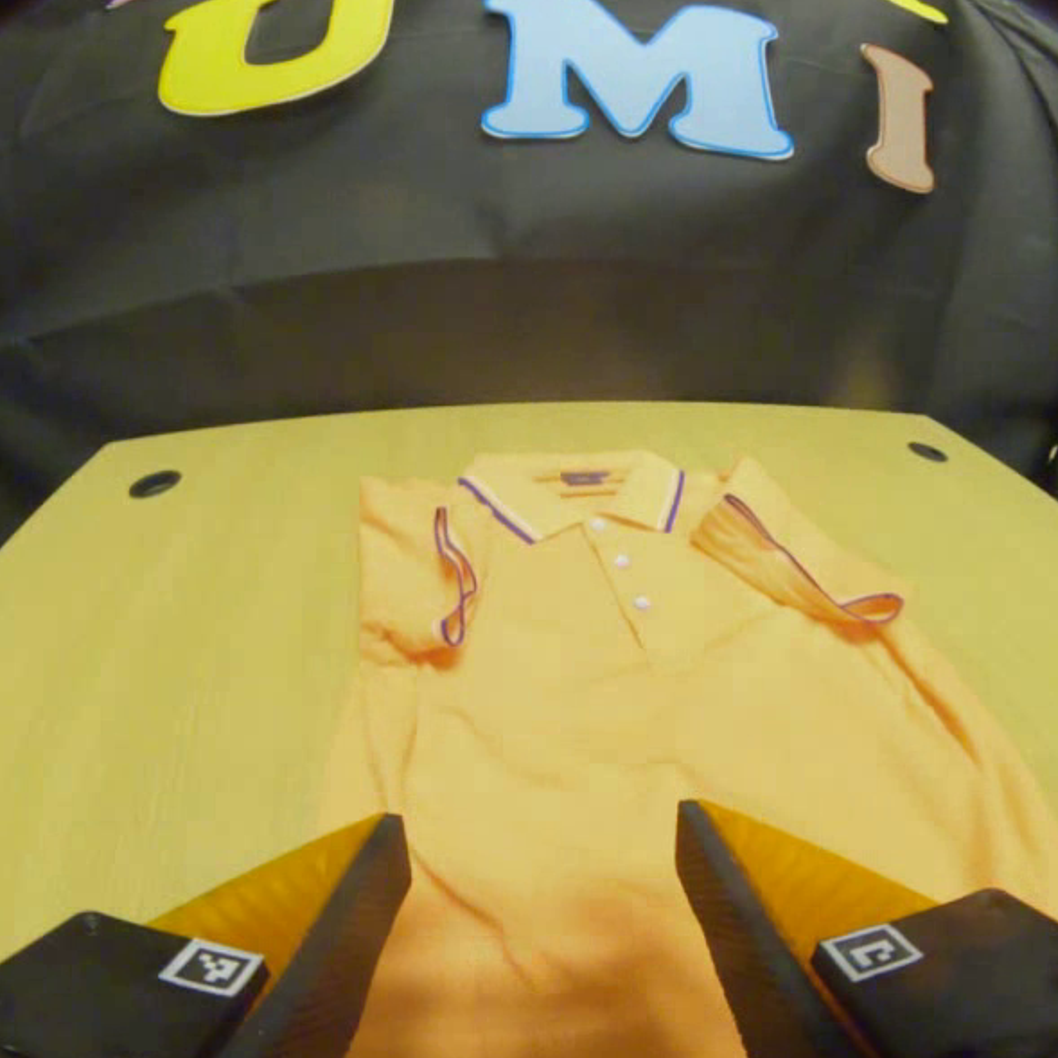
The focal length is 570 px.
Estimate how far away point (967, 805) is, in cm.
19.8
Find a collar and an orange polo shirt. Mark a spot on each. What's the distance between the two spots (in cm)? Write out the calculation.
Collar: pixel (520, 482), depth ~ 45.6 cm
Orange polo shirt: pixel (640, 652), depth ~ 30.3 cm
Gap across the image ~ 14.5 cm
Depth gap = 45.6 - 30.3 = 15.3 cm
Distance = sqrt(gap across the image**2 + depth gap**2) = sqrt(14.5**2 + 15.3**2) = 21.1 cm
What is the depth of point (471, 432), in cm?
57.6
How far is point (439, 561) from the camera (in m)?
0.349
